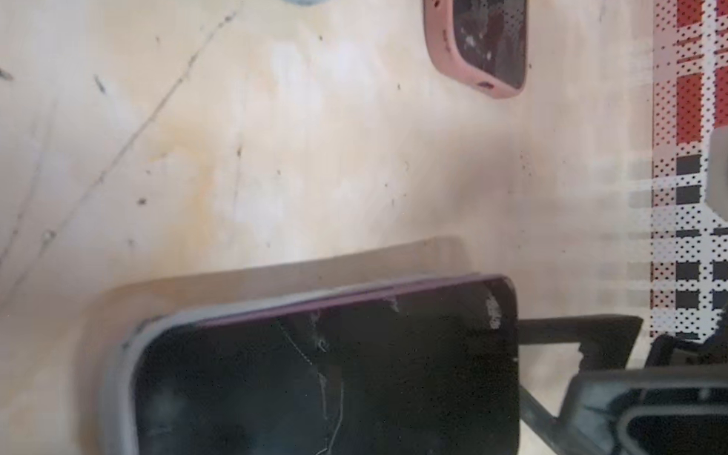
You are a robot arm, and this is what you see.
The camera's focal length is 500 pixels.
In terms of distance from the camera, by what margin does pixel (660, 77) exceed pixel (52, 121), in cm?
about 52 centimeters

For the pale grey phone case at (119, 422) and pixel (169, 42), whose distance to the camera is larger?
pixel (169, 42)

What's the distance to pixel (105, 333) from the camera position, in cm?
about 9 centimeters

